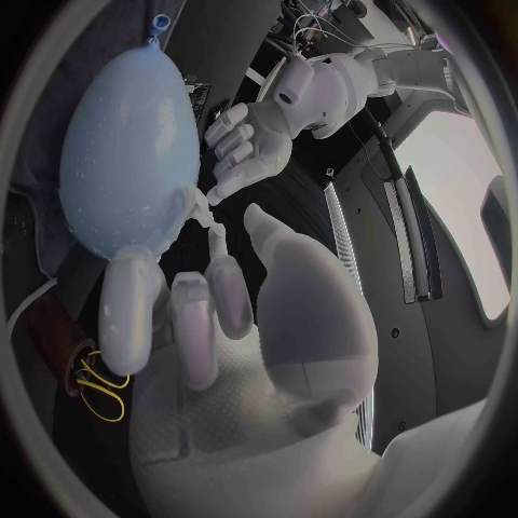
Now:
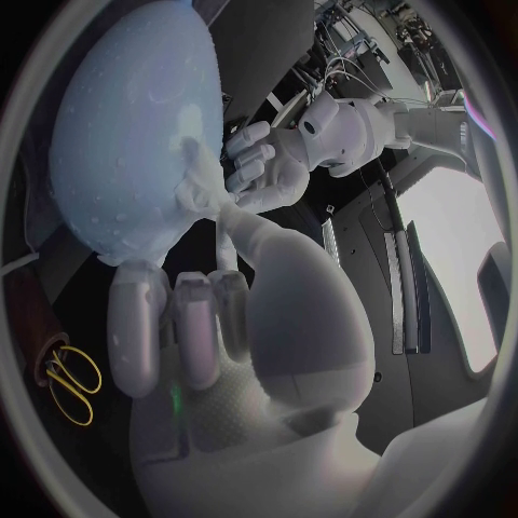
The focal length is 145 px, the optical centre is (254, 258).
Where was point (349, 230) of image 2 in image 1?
[351, 189]
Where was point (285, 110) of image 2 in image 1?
[268, 82]
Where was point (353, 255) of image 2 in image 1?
[359, 214]
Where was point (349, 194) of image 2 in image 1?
[346, 154]
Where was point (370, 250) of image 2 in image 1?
[375, 206]
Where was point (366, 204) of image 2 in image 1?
[365, 160]
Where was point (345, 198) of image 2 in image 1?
[344, 157]
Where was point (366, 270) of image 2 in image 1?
[373, 226]
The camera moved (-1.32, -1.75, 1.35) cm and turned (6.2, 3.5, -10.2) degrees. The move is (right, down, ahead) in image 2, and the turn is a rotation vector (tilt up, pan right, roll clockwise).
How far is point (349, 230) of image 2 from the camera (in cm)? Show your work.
In image 1: (351, 189)
Lens distortion: too large to triangulate
Estimated depth ~ 218.8 cm
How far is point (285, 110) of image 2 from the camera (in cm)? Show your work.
In image 1: (268, 82)
Lens distortion: too large to triangulate
Estimated depth ~ 102.5 cm
